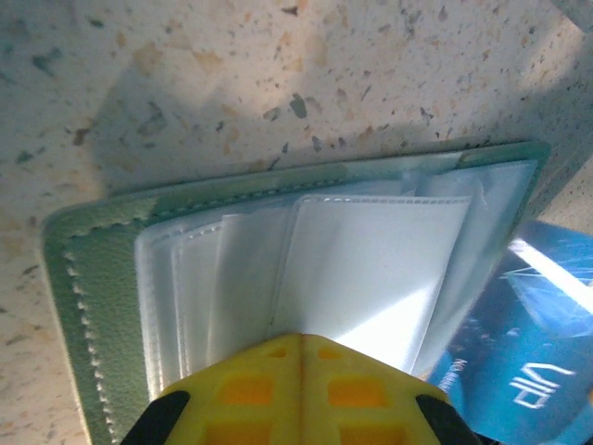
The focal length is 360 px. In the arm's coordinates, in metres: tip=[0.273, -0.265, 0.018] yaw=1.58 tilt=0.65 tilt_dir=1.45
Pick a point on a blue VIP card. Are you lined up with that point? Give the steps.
Blue VIP card: at (540, 363)
Spot straight below the gripper: (291, 344)
Error right in the image ≈ 0.069 m
Error up in the image ≈ -0.021 m
Image right, in the arm's axes = (cos(yaw), sin(yaw)) = (cos(1.58), sin(1.58)) = (-0.009, 1.000)
Image up, in the arm's axes = (-sin(yaw), cos(yaw)) = (-1.000, -0.009)
Move = error right × image right + error up × image up = 0.069 × (-0.009, 1.000) + (-0.021) × (-1.000, -0.009) = (0.020, 0.069) m
Goal = tip + move = (0.273, -0.265) + (0.020, 0.069) = (0.293, -0.196) m
Length of the move = √(0.020² + 0.069²) = 0.072 m
Lined up (within 0.02 m)? 0.072 ≥ 0.02, so no
